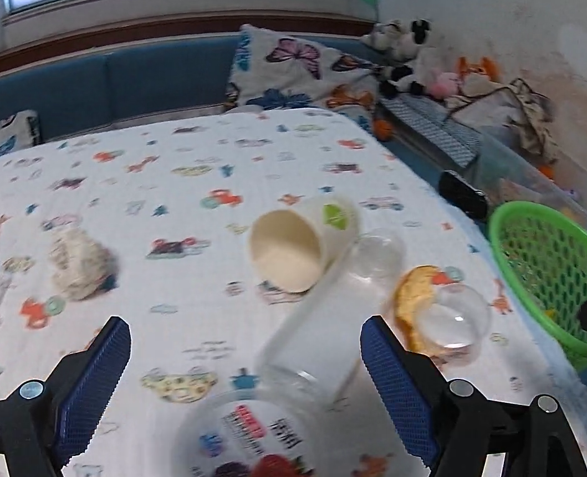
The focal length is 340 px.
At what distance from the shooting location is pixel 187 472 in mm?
148

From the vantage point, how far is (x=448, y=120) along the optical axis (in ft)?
3.467

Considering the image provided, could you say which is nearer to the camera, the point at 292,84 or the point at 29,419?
the point at 29,419

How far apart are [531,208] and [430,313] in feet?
1.049

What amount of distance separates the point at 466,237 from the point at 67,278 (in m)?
0.399

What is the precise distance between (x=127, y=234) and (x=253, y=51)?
1021mm

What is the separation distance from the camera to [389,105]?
1291 mm

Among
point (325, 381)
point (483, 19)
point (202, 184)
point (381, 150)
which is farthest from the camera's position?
point (483, 19)

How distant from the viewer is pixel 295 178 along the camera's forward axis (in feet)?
1.370

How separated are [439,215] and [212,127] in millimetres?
374

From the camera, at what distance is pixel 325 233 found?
0.244 metres

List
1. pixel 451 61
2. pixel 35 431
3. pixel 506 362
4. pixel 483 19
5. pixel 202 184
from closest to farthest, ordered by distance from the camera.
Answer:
pixel 35 431
pixel 506 362
pixel 202 184
pixel 483 19
pixel 451 61

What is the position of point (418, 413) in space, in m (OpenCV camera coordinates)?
(0.034, 0.044, 0.075)

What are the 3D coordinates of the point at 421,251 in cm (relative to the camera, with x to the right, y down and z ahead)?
(13.2, 1.3, 33.4)

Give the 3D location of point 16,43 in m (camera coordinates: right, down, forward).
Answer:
(-1.502, -1.112, 1.198)

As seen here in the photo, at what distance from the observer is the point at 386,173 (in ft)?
1.483

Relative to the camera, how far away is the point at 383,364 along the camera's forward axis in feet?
0.331

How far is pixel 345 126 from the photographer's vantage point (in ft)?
1.855

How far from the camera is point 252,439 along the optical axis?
169 mm

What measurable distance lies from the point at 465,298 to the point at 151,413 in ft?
0.887

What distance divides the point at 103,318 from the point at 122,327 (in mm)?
168

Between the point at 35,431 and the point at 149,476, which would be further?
the point at 149,476

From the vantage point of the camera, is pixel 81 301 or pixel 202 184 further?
pixel 202 184
